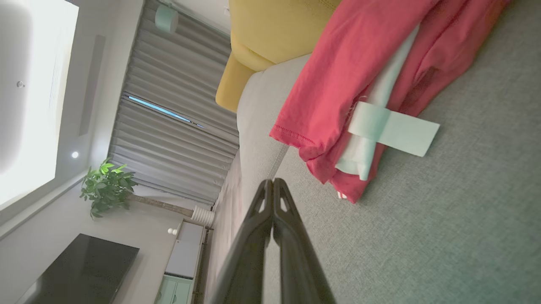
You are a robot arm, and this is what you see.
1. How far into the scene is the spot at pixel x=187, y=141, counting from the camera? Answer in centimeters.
Around 365.4 cm
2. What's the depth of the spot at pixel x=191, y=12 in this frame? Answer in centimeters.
Around 270.3 cm
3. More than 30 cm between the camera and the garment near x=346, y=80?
No
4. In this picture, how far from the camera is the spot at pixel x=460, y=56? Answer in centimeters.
Around 13.4 cm
